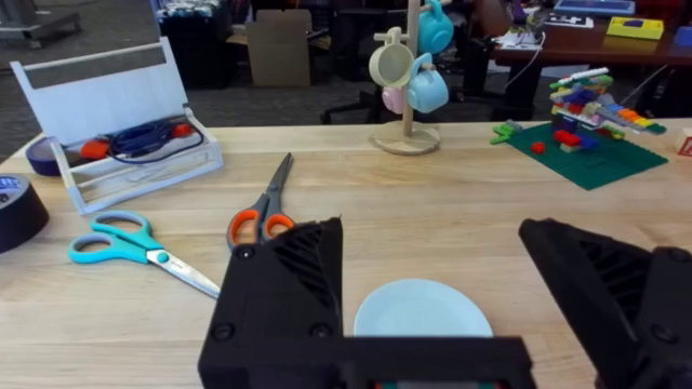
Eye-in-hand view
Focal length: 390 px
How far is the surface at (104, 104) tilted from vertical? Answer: ~9°.
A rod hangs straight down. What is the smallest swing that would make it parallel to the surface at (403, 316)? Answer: ~88°.
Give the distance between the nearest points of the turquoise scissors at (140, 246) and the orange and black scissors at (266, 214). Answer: ~0.04 metres.
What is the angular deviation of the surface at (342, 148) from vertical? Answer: ~90°.
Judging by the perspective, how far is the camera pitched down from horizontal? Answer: ~36°.
